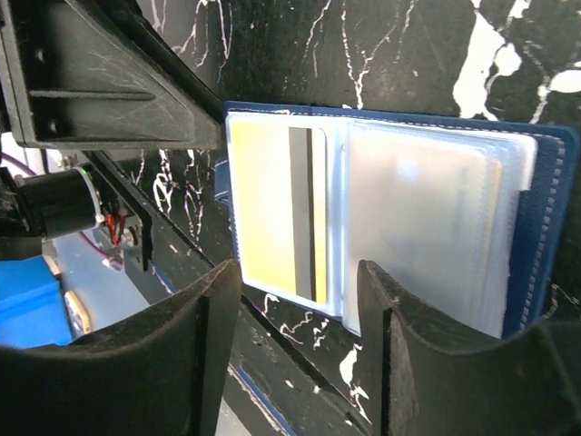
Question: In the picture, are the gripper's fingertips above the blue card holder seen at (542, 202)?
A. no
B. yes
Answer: A

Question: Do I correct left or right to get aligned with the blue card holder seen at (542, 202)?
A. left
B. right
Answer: B

